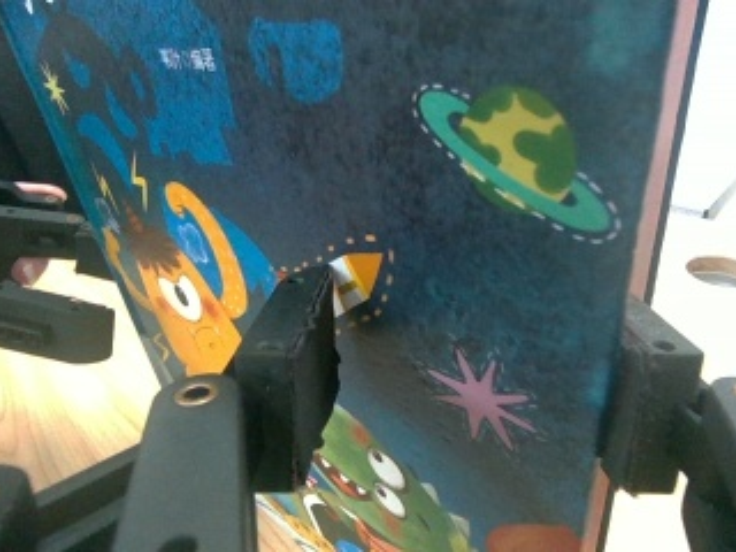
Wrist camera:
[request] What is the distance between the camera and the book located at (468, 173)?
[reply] about 6.6 cm
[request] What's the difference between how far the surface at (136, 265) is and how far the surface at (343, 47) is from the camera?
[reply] about 13.1 cm
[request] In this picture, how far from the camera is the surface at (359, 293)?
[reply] about 9.3 cm
